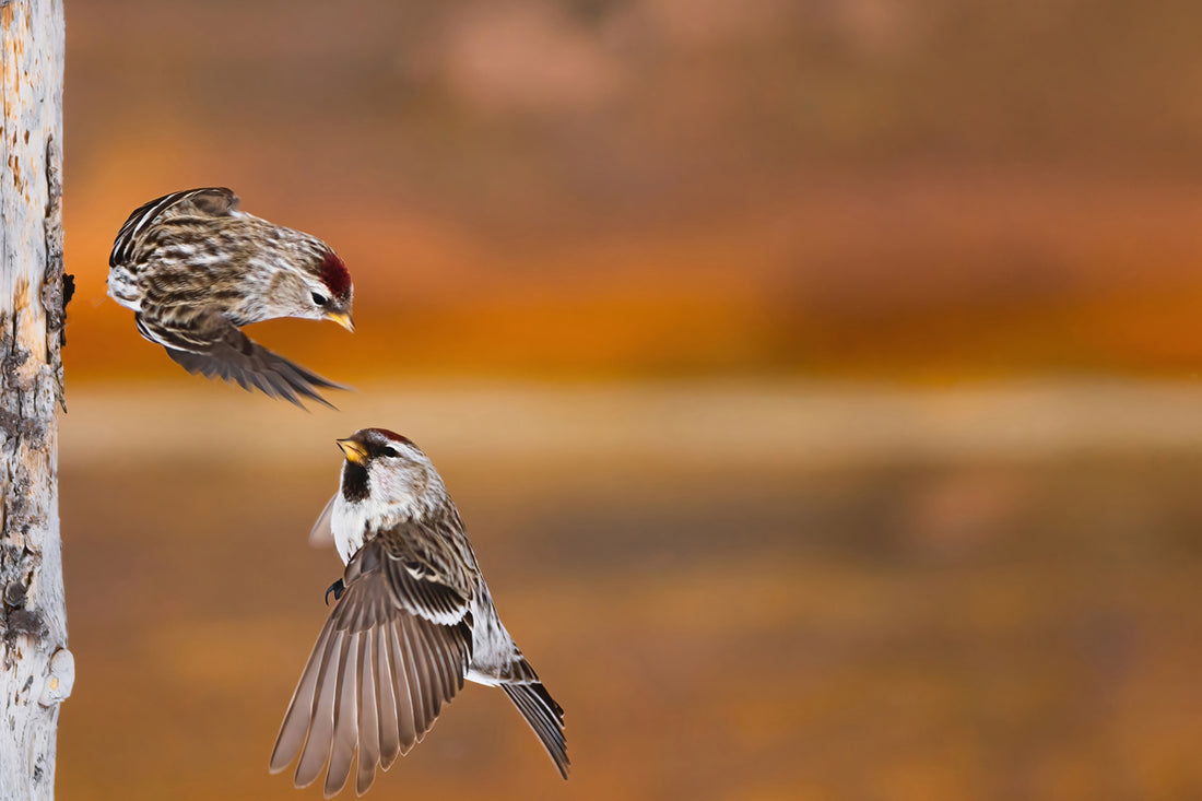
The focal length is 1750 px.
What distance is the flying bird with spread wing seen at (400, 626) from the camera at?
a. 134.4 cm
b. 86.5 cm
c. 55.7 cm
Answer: c.
